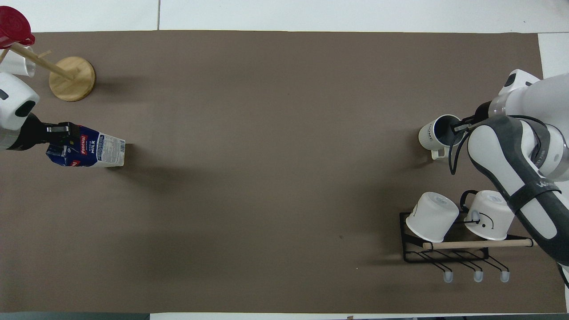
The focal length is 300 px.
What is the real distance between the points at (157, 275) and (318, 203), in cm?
47.4
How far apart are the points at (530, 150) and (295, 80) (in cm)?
58.1
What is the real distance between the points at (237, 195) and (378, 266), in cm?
42.8
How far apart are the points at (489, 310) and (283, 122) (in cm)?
75.3
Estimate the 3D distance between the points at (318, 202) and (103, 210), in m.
0.594
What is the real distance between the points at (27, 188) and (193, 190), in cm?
46.3
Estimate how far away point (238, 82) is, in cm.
88.4
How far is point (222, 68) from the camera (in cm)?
88.5
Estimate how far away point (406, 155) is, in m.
0.854
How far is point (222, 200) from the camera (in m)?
0.844
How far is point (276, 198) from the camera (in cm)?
84.3
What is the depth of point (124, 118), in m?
0.874
